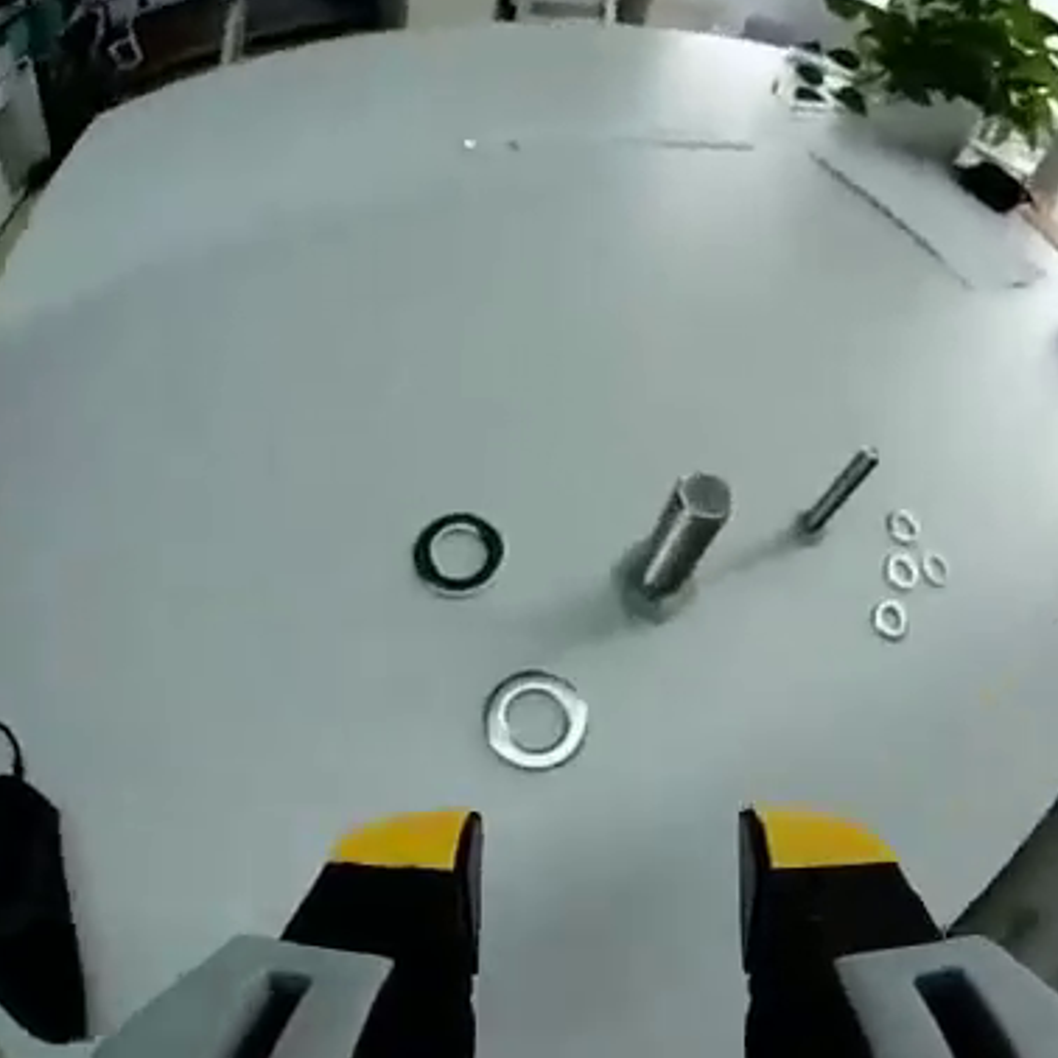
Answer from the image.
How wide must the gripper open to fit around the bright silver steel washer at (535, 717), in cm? 3.8 cm
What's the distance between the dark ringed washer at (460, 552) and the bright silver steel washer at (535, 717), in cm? 7.6 cm
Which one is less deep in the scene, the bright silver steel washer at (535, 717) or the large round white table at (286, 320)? The bright silver steel washer
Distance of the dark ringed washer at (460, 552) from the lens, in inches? 9.7 in
